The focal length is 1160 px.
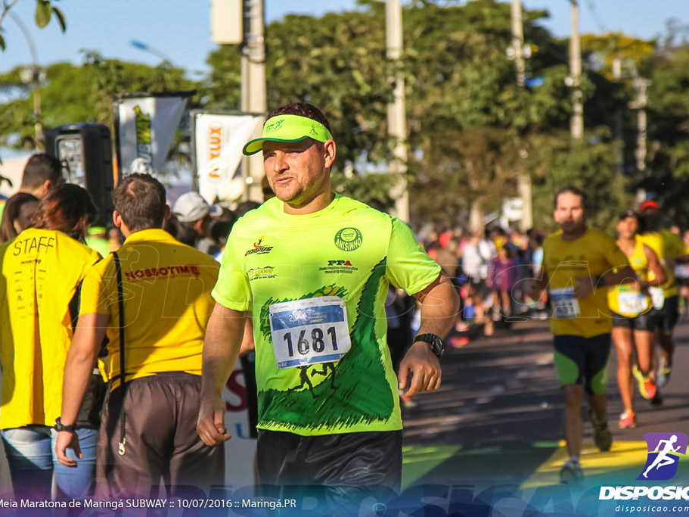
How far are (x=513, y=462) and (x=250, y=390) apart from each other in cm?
261

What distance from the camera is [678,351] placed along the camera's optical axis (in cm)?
1740

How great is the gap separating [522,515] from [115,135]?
5.39 metres

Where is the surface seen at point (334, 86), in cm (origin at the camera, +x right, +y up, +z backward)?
(-10, 178, -1206)

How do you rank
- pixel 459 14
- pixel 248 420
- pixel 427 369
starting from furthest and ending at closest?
pixel 459 14 > pixel 248 420 > pixel 427 369

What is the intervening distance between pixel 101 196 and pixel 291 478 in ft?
14.7

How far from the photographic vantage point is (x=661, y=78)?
3502 centimetres

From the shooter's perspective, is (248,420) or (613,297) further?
(613,297)

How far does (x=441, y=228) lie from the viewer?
876 inches

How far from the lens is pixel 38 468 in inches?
206

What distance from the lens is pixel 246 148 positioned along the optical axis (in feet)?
13.5

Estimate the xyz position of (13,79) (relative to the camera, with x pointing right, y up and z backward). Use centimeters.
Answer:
(-1433, 774, -5048)

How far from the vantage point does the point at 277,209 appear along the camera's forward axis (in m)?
4.13

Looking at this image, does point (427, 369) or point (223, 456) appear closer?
point (427, 369)

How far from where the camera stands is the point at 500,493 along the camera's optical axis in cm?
538

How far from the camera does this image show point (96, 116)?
14.9 m

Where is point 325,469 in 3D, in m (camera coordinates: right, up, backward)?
(-0.07, -0.73, -4.01)

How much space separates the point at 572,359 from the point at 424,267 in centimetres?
454

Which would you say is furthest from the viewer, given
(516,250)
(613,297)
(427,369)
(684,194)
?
(684,194)

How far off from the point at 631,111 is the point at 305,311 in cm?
3380

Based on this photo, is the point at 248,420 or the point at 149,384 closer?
the point at 149,384

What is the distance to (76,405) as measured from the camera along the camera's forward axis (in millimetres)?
4935

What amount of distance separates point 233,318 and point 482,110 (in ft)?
72.2
